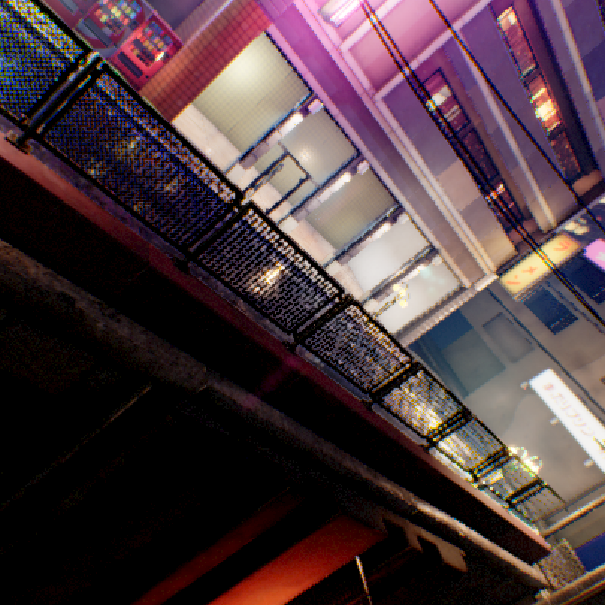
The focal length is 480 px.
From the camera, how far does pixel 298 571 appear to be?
9.03 meters

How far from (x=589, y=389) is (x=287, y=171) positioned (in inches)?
791

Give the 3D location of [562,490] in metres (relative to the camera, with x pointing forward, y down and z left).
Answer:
(24.39, 9.41, -13.14)

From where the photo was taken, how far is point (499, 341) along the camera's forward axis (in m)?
31.3

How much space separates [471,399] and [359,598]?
75.1 ft

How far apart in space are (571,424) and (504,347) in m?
6.60

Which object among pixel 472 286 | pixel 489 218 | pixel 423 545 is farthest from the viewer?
pixel 472 286

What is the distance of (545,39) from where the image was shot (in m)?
16.8

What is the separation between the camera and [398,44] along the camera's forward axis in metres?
14.8

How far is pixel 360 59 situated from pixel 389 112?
6.60ft

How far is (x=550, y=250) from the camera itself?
20.1 meters

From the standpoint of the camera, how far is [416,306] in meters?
23.2

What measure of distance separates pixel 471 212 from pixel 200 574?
1615cm

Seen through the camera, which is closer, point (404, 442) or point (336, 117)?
point (404, 442)

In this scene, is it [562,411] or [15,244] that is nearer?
[15,244]

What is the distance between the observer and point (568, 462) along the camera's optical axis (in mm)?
24871

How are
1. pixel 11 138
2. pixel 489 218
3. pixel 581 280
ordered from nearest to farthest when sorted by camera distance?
1. pixel 11 138
2. pixel 489 218
3. pixel 581 280

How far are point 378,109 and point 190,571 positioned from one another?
1403cm

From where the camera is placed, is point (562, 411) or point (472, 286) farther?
point (562, 411)

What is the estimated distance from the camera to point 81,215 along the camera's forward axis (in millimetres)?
5173

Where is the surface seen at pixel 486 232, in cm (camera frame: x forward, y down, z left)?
(1996, -302, -779)

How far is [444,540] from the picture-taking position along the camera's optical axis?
1125cm

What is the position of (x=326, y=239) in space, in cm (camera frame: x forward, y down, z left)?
(2748, -371, -142)
